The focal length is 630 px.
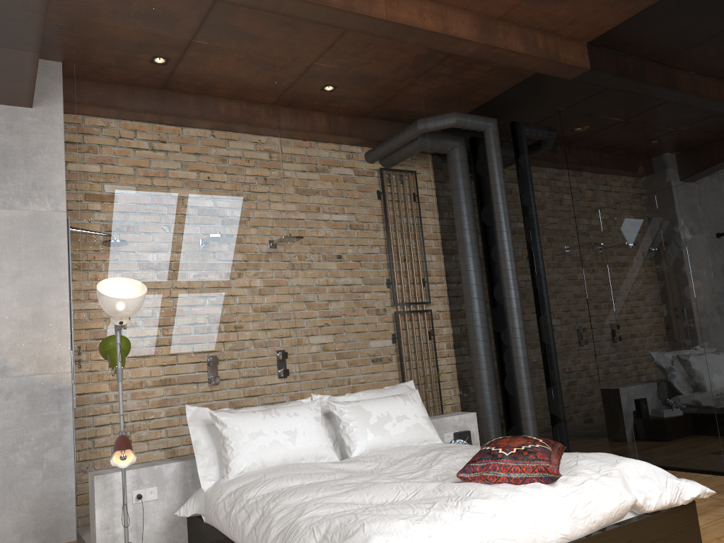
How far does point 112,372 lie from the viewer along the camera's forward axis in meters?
3.53

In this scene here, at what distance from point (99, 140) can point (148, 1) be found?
93 cm

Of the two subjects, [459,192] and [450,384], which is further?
[459,192]

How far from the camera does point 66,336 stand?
14.2 ft

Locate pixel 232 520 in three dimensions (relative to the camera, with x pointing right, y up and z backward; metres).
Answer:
(-0.63, -1.20, -3.02)

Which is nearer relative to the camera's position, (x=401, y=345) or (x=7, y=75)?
(x=7, y=75)

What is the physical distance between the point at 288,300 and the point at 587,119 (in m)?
2.85

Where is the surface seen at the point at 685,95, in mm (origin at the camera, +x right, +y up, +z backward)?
(2277, 1237, -4413)

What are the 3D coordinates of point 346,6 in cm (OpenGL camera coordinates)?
(-9, 165, -390)

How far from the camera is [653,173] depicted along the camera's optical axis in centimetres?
463

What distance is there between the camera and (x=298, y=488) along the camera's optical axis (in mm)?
3020

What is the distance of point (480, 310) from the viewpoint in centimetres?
595

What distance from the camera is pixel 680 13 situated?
4439mm

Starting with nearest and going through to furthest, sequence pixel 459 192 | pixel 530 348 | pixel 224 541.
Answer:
pixel 224 541
pixel 530 348
pixel 459 192

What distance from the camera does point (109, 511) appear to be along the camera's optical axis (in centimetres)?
351

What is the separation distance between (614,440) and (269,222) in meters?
3.17

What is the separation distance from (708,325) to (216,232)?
344cm

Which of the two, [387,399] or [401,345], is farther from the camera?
[401,345]

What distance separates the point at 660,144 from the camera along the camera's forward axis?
15.0 feet

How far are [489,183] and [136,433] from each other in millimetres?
3927

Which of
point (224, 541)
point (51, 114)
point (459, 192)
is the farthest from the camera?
point (459, 192)

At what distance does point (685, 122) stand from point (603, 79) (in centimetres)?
83

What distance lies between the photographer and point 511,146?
585 cm
